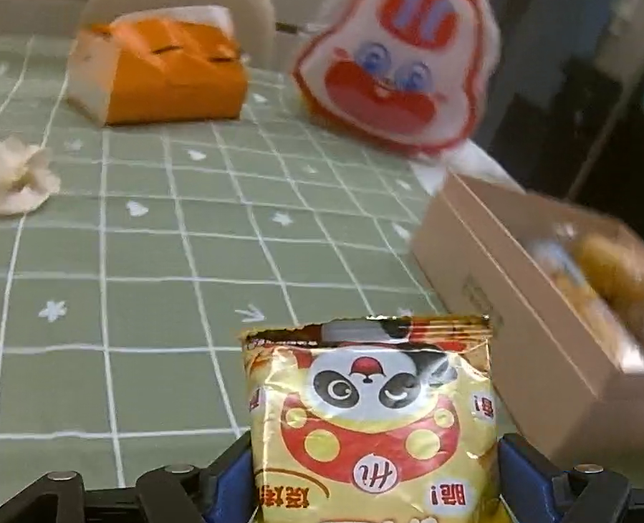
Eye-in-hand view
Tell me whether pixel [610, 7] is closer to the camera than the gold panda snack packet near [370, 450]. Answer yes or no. No.
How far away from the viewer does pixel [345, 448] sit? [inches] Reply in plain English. Looking through the camera, pixel [345, 448] is about 4.3 inches away.
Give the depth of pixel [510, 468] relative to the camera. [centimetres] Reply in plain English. The camera sees pixel [510, 468] at a depth of 11.0 centimetres.
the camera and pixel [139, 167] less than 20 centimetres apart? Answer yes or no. No.
